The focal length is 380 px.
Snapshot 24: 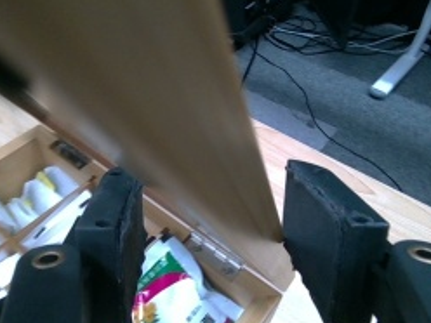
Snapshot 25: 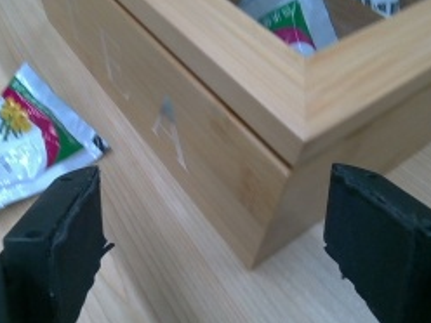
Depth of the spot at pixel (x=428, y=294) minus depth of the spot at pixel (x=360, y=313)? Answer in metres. -0.088 m
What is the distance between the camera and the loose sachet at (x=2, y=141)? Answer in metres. 0.192 m
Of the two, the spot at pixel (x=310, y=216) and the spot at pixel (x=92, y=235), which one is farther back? the spot at pixel (x=310, y=216)
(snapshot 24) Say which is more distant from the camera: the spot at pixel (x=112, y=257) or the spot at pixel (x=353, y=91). the spot at pixel (x=353, y=91)
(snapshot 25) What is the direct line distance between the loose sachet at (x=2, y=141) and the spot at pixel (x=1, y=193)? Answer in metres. 0.037 m
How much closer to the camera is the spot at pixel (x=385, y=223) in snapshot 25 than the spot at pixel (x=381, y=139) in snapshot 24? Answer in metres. 1.354 m
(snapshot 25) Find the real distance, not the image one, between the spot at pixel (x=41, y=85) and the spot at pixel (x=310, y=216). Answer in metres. 0.154 m
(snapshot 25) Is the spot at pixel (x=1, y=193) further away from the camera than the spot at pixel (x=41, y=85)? no
